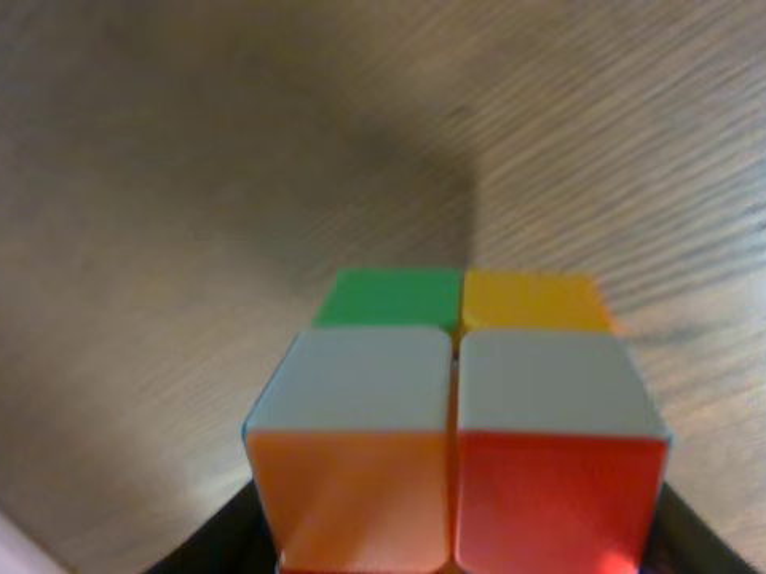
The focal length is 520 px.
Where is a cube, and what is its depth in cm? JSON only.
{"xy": [560, 429], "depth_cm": 6.1}
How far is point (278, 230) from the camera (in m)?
0.153
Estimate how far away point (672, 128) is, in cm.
11.9
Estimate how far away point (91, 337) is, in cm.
18.9
